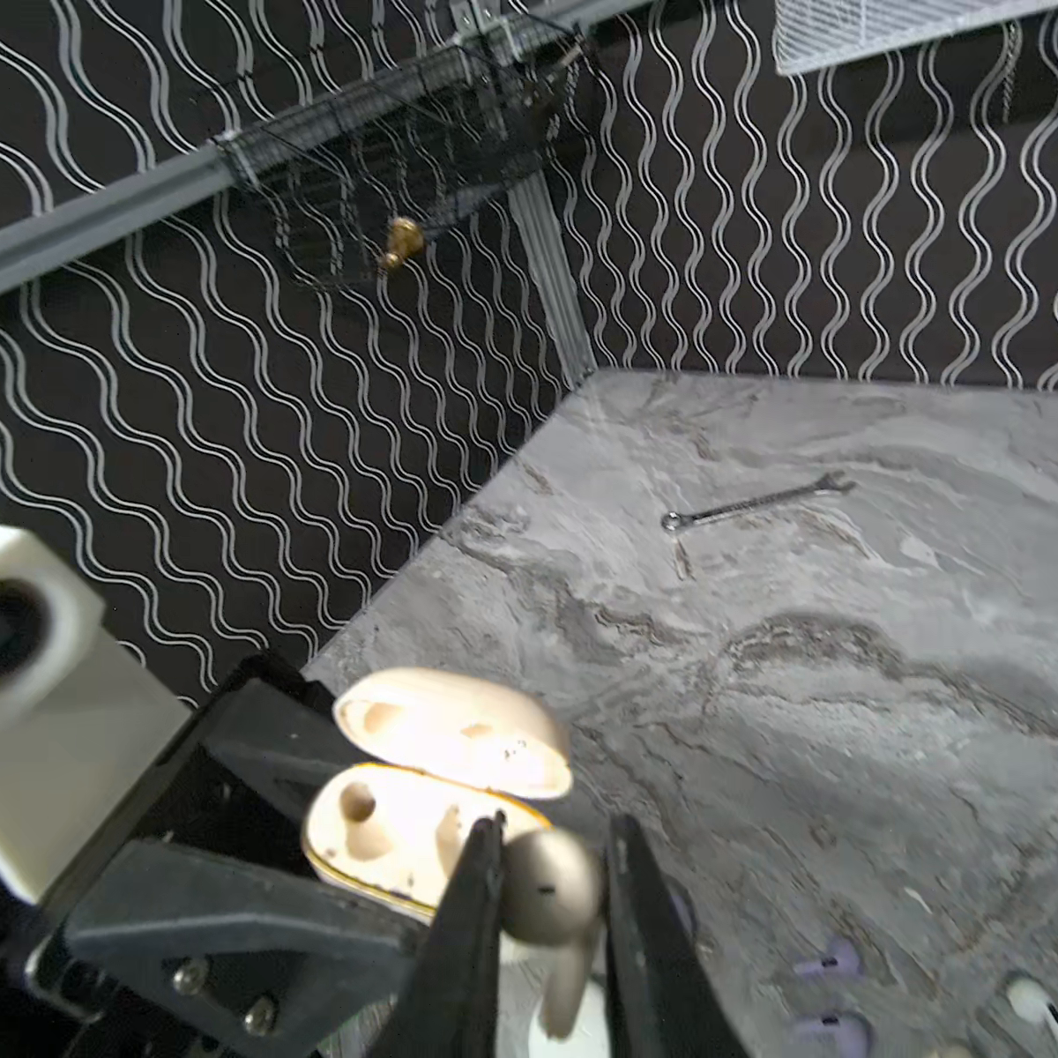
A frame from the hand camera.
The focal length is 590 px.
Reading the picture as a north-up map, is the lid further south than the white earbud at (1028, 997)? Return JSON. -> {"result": "no"}
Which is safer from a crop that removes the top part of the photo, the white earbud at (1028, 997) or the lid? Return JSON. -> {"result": "the white earbud"}
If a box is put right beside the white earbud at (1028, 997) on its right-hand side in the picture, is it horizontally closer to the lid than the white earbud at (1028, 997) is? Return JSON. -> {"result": "no"}
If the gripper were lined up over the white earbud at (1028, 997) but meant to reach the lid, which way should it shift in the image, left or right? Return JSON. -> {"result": "left"}
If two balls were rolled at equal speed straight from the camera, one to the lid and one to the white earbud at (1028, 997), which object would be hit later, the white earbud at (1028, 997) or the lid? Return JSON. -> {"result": "the white earbud"}
